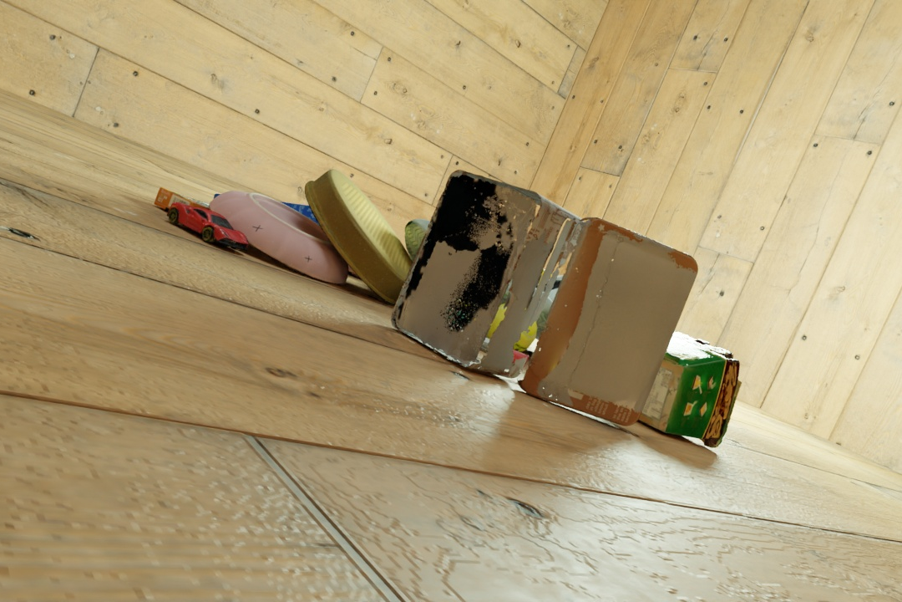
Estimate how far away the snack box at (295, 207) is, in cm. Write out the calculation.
Edges: (214, 193), (316, 219)
Actual size parallel to the image plane ≈ 15.3 cm
Size in the image = √((316 - 214)² + (219 - 193)²) = 105 px
Focal length ≈ 770 px
Depth = focal length × actual size / size in the image = 770 × 15.3 / 105 = 112.2 cm
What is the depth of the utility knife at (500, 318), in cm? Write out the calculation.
Edges: (490, 324), (537, 327)
Actual size parallel to the image plane ≈ 7.0 cm
Size in the image = √((537 - 490)² + (327 - 324)²) = 47 px
Depth = focal length × actual size / size in the image = 770 × 7.0 / 47 = 114.7 cm
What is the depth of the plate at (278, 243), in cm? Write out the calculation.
Edges: (213, 197), (348, 274)
Actual size parallel to the image plane ≈ 19.3 cm
Size in the image = √((348 - 213)² + (274 - 197)²) = 155 px
Depth = focal length × actual size / size in the image = 770 × 19.3 / 155 = 95.9 cm
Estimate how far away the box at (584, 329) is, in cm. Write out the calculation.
Edges: (420, 246), (668, 346)
Actual size parallel to the image plane ≈ 25.8 cm
Size in the image = √((668 - 420)² + (346 - 246)²) = 267 px
Depth = focal length × actual size / size in the image = 770 × 25.8 / 267 = 74.4 cm
